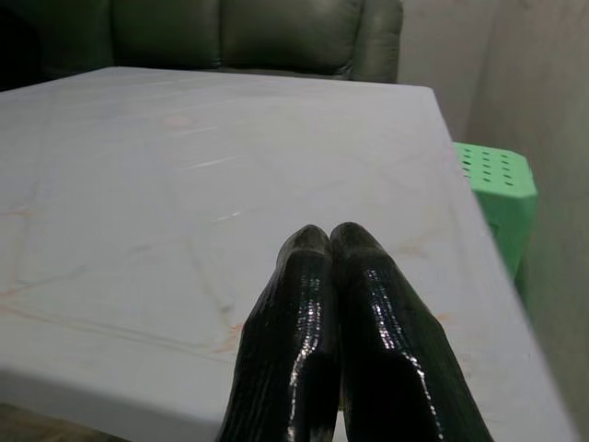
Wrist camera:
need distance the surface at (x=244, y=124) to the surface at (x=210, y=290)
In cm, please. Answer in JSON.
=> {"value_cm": 34.2}
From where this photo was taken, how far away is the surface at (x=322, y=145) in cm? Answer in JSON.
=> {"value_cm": 46.1}
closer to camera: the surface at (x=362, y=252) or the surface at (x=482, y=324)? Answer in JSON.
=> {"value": "surface at (x=362, y=252)"}
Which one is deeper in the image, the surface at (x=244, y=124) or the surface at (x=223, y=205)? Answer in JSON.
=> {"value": "surface at (x=244, y=124)"}
